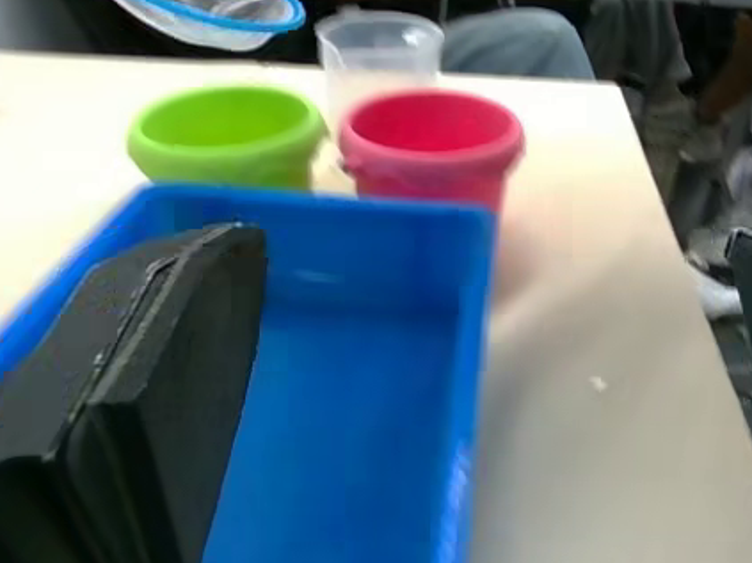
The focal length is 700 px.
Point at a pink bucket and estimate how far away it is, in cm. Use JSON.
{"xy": [464, 162], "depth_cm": 38.2}
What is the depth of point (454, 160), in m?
0.38
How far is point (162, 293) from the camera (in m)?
0.07
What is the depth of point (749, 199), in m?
1.60
